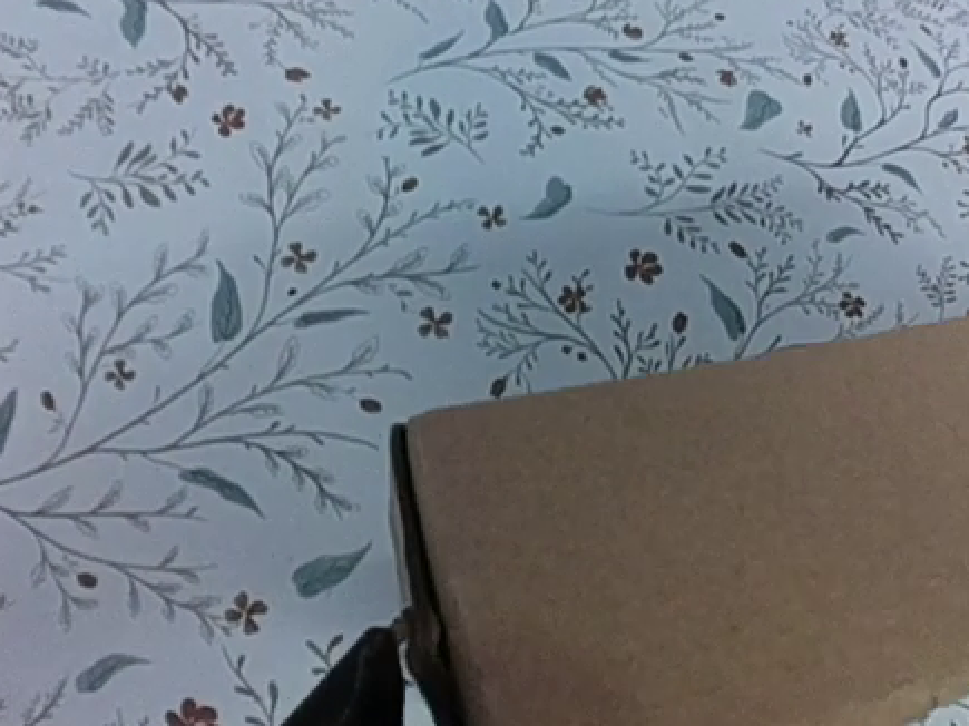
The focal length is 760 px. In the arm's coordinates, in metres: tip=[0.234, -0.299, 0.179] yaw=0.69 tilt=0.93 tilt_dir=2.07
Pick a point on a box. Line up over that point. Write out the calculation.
Box: at (816, 533)
Going straight down, the gripper lands at: (587, 671)
Error right in the picture ≈ 0.027 m
Error up in the picture ≈ 0.018 m
Picture right, in the arm's axes = (cos(yaw), sin(yaw)) = (cos(0.69), sin(0.69)) = (0.771, 0.637)
Picture up, in the arm's axes = (-sin(yaw), cos(yaw)) = (-0.637, 0.771)
Move = error right * picture right + error up * picture up = 0.027 * (0.771, 0.637) + 0.018 * (-0.637, 0.771) = (0.009, 0.031) m
Target = tip + move = (0.234, -0.299) + (0.009, 0.031) = (0.243, -0.268) m
Distance to move = sqrt(0.009^2 + 0.031^2) = 0.032 m
Lined up before moving (within 0.02 m)? 0.032 >= 0.02, so no
